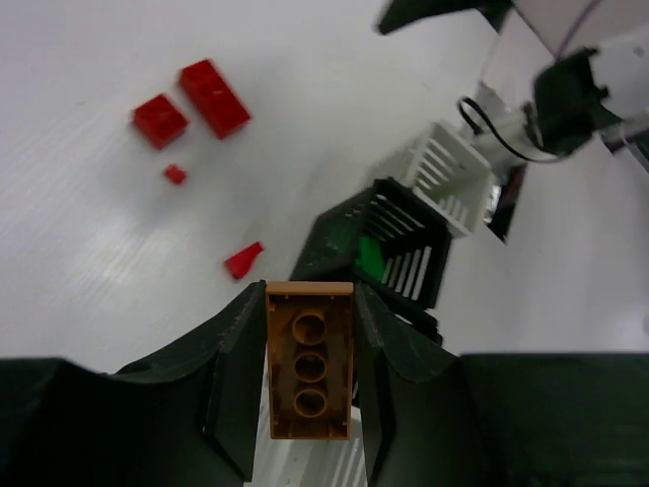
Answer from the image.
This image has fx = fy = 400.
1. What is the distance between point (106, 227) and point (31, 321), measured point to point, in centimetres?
7.8 centimetres
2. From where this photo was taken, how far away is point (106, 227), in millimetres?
295 millimetres
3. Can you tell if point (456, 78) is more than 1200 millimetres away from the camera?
no
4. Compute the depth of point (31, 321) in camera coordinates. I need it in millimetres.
261 millimetres
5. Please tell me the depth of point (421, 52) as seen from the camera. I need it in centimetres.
52.3 centimetres
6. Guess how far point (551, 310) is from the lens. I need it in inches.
21.0 inches
